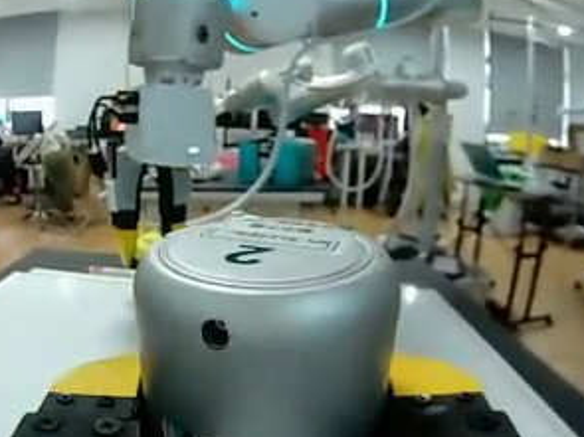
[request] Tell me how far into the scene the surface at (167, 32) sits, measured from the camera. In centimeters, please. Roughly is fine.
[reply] About 34 cm from the camera.
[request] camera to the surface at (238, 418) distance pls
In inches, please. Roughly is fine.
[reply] Maybe 3 in.
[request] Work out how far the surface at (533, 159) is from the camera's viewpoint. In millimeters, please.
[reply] I'd estimate 3961 mm.
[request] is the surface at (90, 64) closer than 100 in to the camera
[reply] Nope
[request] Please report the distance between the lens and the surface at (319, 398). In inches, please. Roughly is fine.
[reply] Maybe 3 in.
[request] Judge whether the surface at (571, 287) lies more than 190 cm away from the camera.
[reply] Yep
